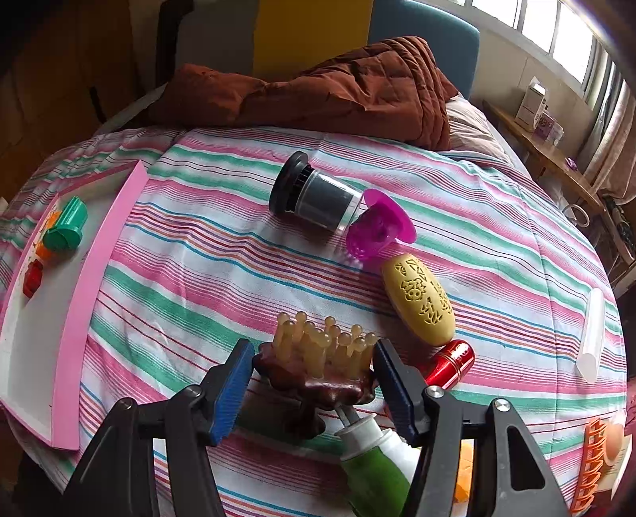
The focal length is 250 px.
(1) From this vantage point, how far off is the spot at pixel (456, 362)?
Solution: 0.12 meters.
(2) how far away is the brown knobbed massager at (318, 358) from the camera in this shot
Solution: 0.10 meters.
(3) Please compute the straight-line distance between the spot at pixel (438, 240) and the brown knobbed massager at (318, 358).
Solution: 0.17 meters.
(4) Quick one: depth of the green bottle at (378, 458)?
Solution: 0.08 meters.
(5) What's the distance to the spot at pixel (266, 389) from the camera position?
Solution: 0.13 meters.
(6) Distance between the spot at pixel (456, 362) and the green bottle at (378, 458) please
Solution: 0.08 meters.
